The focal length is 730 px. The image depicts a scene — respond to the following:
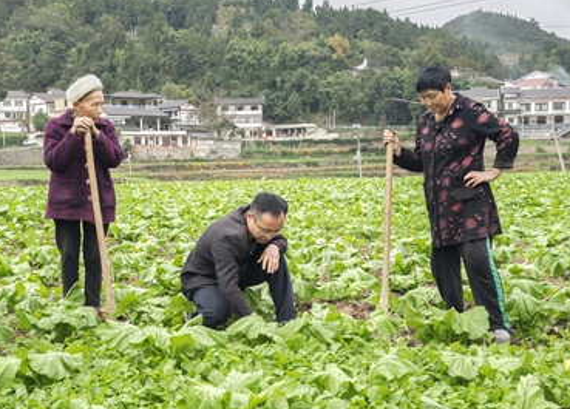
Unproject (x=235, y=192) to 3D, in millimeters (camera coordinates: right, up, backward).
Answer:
(-1174, 291, -17145)

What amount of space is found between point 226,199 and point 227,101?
61.3 metres

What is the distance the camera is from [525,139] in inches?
2220

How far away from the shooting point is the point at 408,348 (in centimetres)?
490

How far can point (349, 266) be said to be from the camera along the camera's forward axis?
731 cm

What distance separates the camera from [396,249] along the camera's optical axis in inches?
332

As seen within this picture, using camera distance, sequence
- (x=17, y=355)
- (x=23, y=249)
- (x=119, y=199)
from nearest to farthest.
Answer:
(x=17, y=355) < (x=23, y=249) < (x=119, y=199)

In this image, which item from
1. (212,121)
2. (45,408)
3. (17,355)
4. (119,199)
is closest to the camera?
(45,408)

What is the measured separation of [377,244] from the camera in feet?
30.3

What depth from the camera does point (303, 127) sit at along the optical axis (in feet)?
242

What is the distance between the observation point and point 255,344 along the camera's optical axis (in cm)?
492

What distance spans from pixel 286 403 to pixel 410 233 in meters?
5.79

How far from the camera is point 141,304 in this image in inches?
220

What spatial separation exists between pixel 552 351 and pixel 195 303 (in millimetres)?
2456

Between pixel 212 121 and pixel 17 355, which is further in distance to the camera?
pixel 212 121

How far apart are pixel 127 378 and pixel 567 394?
238cm

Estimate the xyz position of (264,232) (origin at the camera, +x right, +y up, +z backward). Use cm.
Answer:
(-15, -20, -518)

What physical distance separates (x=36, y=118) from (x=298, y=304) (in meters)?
65.9

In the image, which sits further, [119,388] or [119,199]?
[119,199]

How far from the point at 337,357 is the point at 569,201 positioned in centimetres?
1060

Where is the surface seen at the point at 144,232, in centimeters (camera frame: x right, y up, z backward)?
(-193, -38, -992)

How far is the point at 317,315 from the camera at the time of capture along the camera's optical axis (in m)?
5.35

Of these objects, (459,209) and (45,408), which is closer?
(45,408)
